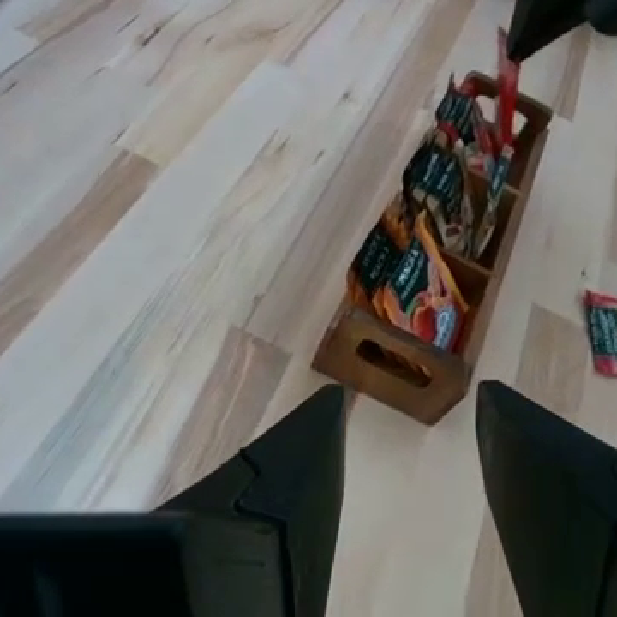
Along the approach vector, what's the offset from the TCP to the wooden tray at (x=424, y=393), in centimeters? 16.9 cm.
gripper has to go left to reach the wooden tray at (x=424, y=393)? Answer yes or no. No.
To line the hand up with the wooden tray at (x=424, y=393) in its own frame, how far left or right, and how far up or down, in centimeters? Right by 2.1 cm, down by 8.6 cm.
